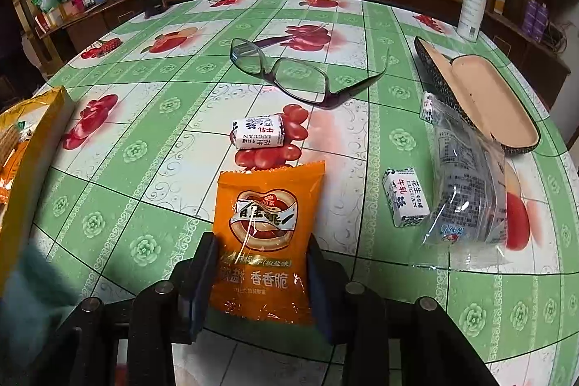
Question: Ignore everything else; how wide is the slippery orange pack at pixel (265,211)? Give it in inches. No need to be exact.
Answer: 2

